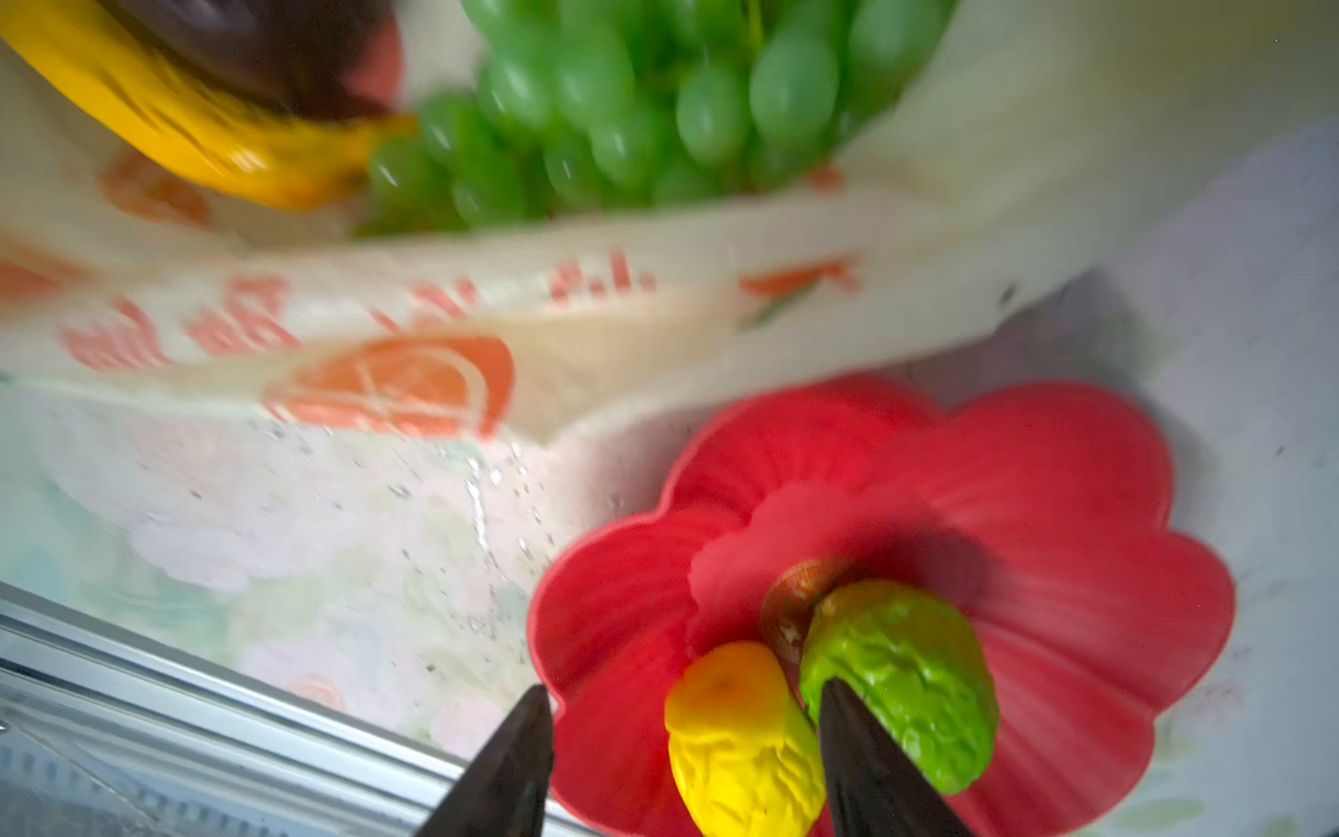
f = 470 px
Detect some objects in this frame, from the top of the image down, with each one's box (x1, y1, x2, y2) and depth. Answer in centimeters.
1. yellow banana: [0, 0, 414, 209], 12.7 cm
2. green grape bunch: [360, 0, 956, 235], 9.9 cm
3. red flower-shaped bowl: [529, 377, 1234, 837], 18.0 cm
4. yellow bell pepper: [665, 642, 826, 837], 17.6 cm

